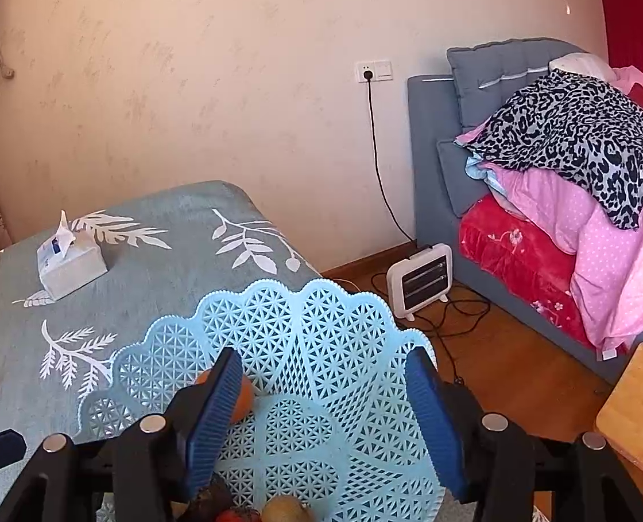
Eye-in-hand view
1. Is the distance from the camera to the surface at (307, 24) greater than the distance to the surface at (113, 299)? Return a boolean.
true
2. Is the distance from the camera to the surface at (294, 226) greater than the distance to the surface at (465, 432)? Return a boolean.
true
3. Please tell me the depth of the surface at (534, 320) as seen from the camera.
114.2 cm
4. What distance separates the surface at (246, 107) from the camera?
118.0 cm
